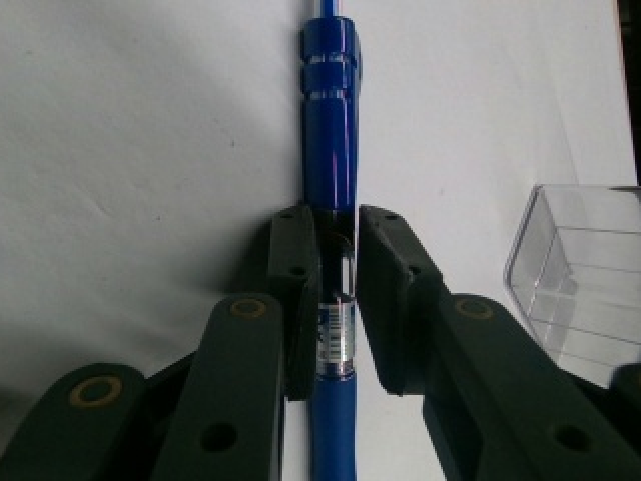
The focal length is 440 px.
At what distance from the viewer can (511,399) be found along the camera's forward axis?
0.057 metres

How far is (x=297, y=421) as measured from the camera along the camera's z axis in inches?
4.18

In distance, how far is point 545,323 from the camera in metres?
0.235

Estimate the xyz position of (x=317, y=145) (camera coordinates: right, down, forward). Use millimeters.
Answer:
(-1, -23, 105)

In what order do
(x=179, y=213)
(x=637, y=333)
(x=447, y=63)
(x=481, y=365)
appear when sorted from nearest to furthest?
(x=481, y=365) < (x=179, y=213) < (x=447, y=63) < (x=637, y=333)

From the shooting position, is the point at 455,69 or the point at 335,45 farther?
the point at 455,69

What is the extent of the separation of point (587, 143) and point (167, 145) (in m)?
0.301

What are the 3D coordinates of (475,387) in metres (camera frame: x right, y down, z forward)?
(0.022, 0.021, 0.061)

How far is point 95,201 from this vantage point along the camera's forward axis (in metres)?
0.075

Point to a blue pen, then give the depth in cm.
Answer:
[331, 151], 10.4 cm

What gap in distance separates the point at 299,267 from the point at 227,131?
0.037 metres

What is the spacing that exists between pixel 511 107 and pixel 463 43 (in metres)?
0.052

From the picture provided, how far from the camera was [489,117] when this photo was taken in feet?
0.602

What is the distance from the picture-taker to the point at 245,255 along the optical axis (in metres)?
0.099

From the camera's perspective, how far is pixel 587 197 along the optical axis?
21.3 cm

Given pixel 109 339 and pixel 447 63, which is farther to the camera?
pixel 447 63

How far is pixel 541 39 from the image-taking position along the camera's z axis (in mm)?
217

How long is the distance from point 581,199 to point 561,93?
7.0 cm
